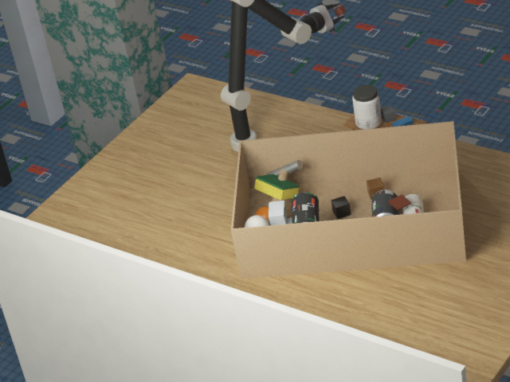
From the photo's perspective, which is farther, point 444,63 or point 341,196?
point 444,63

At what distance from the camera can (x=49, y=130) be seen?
6.286 metres

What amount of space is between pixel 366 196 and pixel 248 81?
214.6 centimetres

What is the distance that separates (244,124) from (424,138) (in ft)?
1.851

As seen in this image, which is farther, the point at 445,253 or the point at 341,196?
the point at 341,196

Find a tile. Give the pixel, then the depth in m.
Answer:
(399, 202), 4.127 m

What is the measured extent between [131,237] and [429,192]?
845 millimetres

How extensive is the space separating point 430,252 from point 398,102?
2.138 meters

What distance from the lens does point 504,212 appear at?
4.155 metres

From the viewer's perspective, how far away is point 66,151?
6144mm

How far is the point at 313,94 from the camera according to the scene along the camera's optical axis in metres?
6.211

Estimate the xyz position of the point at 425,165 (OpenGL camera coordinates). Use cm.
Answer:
(48.3, 7.3, -432.1)

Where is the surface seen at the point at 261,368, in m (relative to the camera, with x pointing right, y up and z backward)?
(0.017, -0.452, -3.899)

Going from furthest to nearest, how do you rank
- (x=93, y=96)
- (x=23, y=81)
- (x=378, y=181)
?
(x=23, y=81) > (x=93, y=96) > (x=378, y=181)

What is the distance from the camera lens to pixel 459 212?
391.8 centimetres

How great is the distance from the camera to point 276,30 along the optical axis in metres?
6.648

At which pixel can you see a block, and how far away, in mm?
(388, 114), 4376 mm

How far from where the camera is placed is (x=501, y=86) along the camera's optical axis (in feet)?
19.882

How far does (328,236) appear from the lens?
3.989 meters
